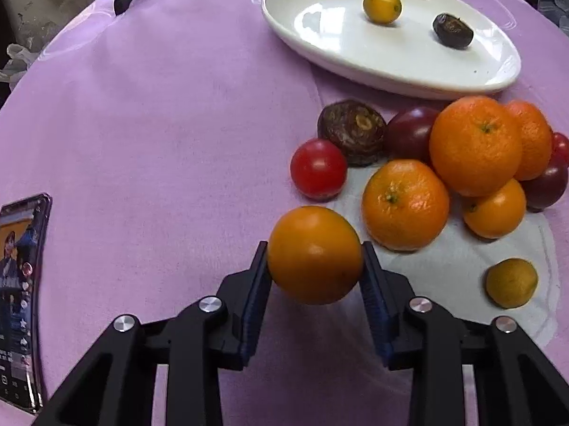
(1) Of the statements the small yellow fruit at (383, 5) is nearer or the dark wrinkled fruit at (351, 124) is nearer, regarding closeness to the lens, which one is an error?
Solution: The small yellow fruit is nearer.
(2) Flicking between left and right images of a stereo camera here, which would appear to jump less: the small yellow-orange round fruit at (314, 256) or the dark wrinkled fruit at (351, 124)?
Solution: The dark wrinkled fruit.
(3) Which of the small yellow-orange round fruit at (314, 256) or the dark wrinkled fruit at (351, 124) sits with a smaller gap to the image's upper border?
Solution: The dark wrinkled fruit.
